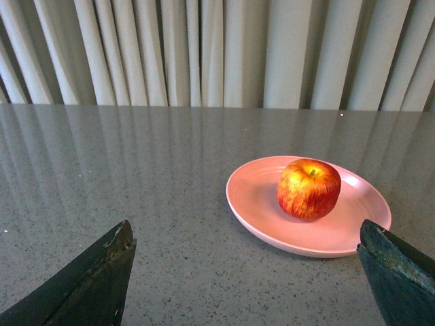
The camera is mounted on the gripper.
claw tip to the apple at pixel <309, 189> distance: 0.210 m
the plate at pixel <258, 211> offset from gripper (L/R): right 0.043 m
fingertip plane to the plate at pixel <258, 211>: 0.191 m
